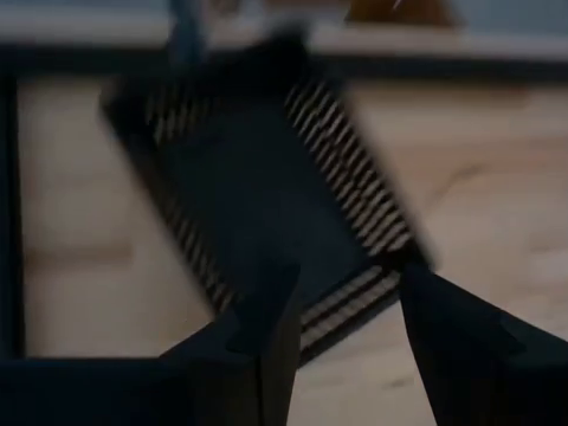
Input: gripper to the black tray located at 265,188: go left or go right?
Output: To line up with the black tray located at 265,188, the gripper must shift left.
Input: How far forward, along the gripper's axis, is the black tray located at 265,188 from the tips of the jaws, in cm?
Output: The forward distance from the fingertips along the approach axis to the black tray located at 265,188 is 13.7 cm.
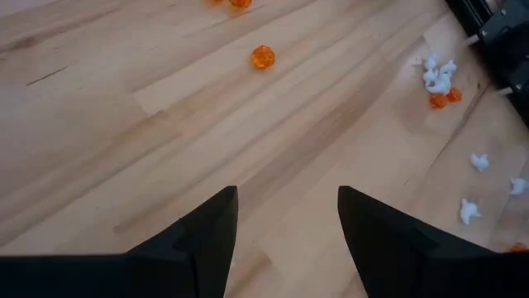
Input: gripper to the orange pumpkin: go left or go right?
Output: To line up with the orange pumpkin, the gripper must shift left.
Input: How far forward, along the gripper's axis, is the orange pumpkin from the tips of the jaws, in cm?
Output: The forward distance from the fingertips along the approach axis to the orange pumpkin is 18.4 cm.
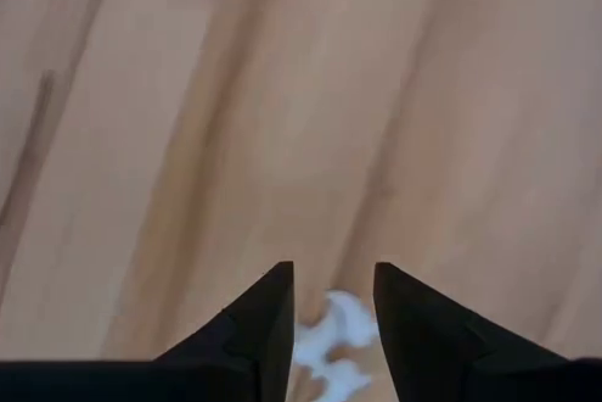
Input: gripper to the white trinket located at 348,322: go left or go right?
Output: To line up with the white trinket located at 348,322, the gripper must shift right.
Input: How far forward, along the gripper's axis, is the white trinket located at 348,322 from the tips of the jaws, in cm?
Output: The forward distance from the fingertips along the approach axis to the white trinket located at 348,322 is 6.9 cm.
